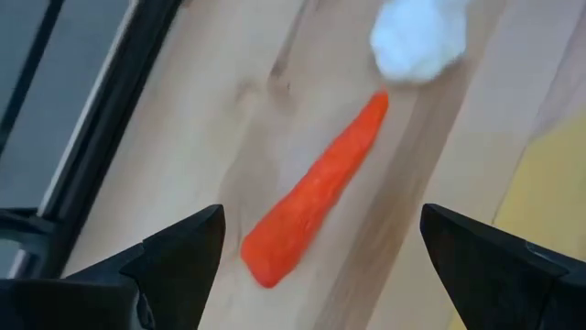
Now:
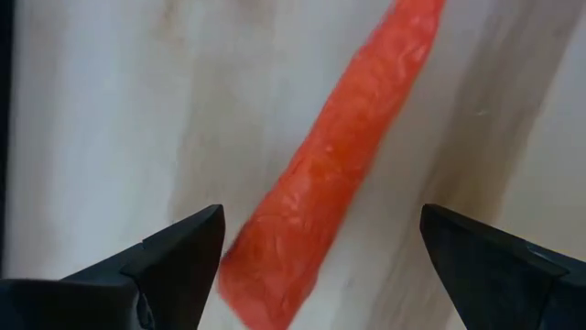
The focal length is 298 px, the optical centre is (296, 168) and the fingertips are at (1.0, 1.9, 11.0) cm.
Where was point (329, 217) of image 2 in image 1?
[311, 222]
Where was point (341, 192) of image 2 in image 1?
[319, 209]
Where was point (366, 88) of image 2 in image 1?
[339, 154]
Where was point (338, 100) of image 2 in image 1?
[322, 159]
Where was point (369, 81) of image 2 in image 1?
[340, 151]
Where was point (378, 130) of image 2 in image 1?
[343, 179]
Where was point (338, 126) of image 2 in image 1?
[321, 172]
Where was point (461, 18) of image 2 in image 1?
[394, 125]
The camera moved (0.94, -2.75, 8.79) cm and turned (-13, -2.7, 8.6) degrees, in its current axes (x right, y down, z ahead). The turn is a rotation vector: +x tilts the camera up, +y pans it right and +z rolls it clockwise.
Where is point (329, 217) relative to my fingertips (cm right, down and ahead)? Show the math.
Same point in image 1: (311, 222)
Lens distortion: small
Corrected for the turn = (311, 222) rotated by (13, 2.7, -8.6) degrees = (328, 150)
Parallax in y = 150 - 217 = -67 px
Pixels from centre = 150 - 168 = -18 px
Depth = (focal length × move down - pixels from centre × move ahead) / parallax = (298 × (-2.75) - (-18) × 8.79) / (-67) = (-819.5 - (-158.22)) / (-67) = -661.28 / (-67) = 9.9 cm
Right of the camera = (x - centre x) × depth / focal length = (329 - 296) × 9.9 / 298 = 1.1 cm
Down from the camera = (y - centre y) × depth / focal length = (217 - 168) × 9.9 / 298 = 1.6 cm
Offset = (right, down, depth) - fingertips = (1.1, 1.6, 9.9) - (1.0, 1.9, 11.0) = (0.1, -0.3, -1.1) cm
Between the fingers? yes
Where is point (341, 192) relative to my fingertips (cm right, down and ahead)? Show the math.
Same point in image 1: (319, 209)
Lens distortion: small
Corrected for the turn = (319, 209) rotated by (13, 2.7, -8.6) degrees = (334, 136)
Parallax in y = 136 - 192 = -56 px
Pixels from centre = 136 - 168 = -32 px
Depth = (focal length × move down - pixels from centre × move ahead) / parallax = (298 × (-2.75) - (-32) × 8.79) / (-56) = (-819.5 - (-281.28)) / (-56) = -538.22 / (-56) = 9.6 cm
Right of the camera = (x - centre x) × depth / focal length = (341 - 296) × 9.6 / 298 = 1.4 cm
Down from the camera = (y - centre y) × depth / focal length = (192 - 168) × 9.6 / 298 = 0.8 cm
Offset = (right, down, depth) - fingertips = (1.4, 0.8, 9.6) - (1.0, 1.9, 11.0) = (0.4, -1.1, -1.4) cm
Between the fingers? maybe
